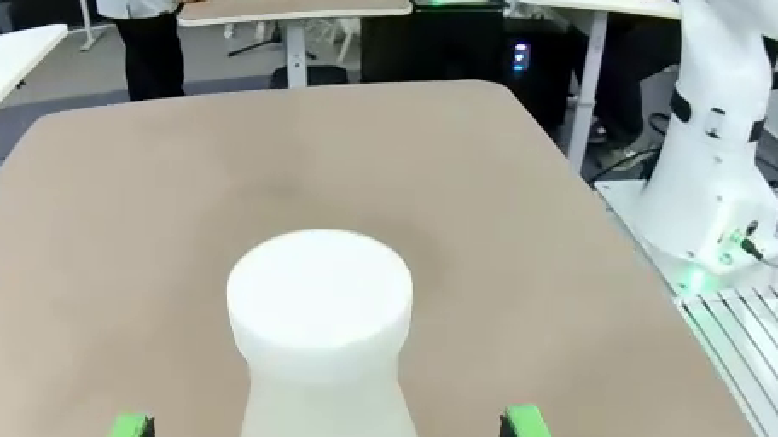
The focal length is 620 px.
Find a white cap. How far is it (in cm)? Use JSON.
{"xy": [319, 301], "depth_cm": 16.0}
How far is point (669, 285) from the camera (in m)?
0.61
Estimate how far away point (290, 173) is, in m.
0.56
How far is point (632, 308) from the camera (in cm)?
40.1
